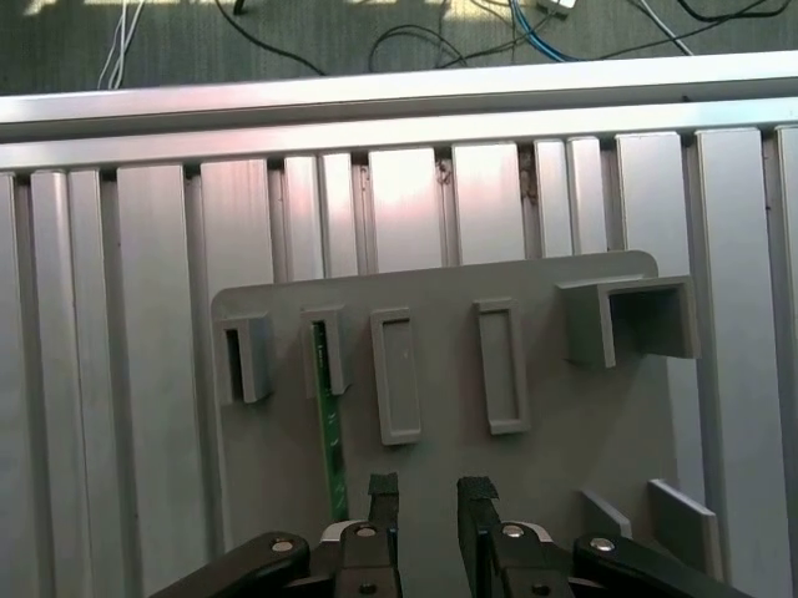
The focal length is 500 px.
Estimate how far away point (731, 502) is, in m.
0.23
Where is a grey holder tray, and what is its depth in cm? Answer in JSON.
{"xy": [516, 373], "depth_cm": 21.5}
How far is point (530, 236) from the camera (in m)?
0.24
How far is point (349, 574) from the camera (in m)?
0.09
